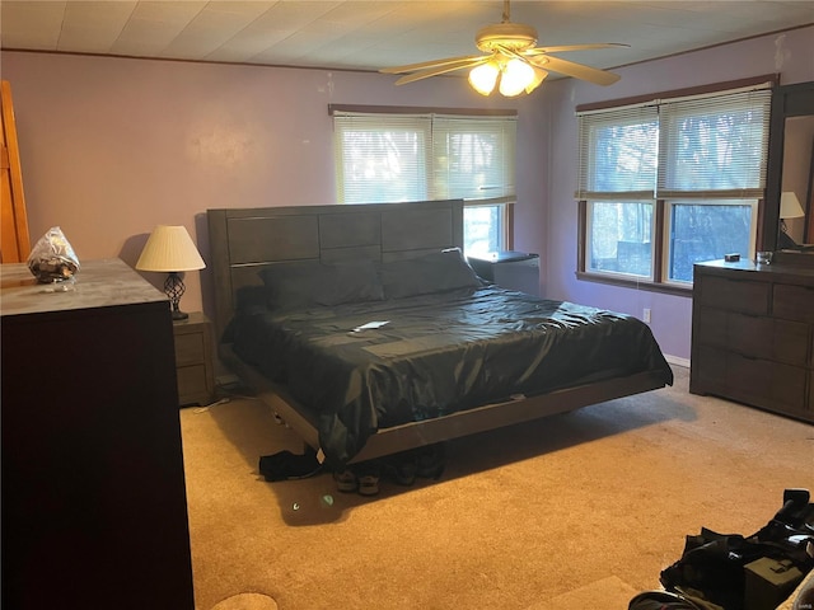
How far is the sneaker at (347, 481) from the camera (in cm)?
319.1
